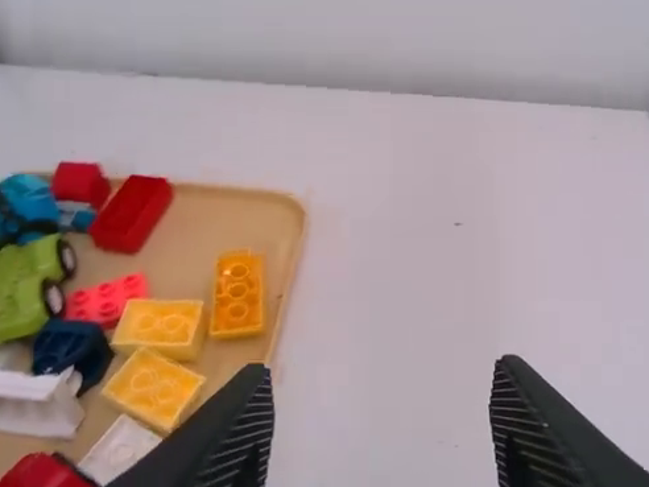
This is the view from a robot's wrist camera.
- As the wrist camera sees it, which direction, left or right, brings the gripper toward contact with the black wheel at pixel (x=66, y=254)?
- Left.
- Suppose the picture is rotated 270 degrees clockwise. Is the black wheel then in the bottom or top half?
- Bottom.
